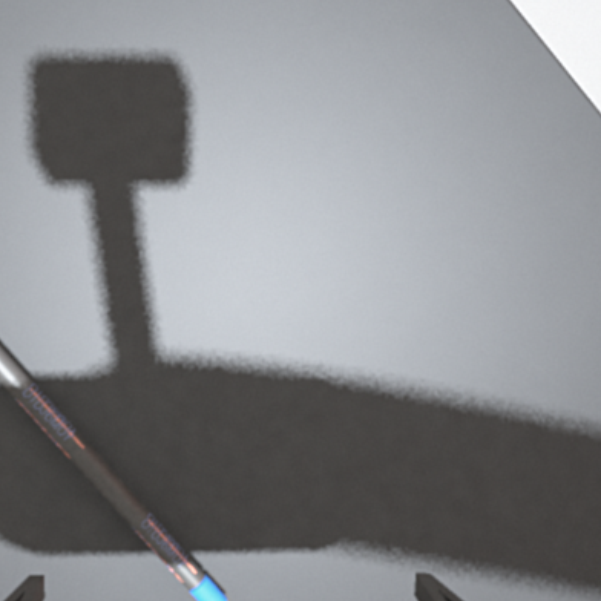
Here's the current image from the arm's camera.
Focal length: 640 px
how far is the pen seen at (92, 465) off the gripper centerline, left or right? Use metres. 0.043 m left
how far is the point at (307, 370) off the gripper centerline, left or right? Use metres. 0.029 m right
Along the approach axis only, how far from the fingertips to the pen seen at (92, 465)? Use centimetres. approx. 4.8 cm
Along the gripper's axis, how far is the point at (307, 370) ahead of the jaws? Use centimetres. approx. 5.6 cm
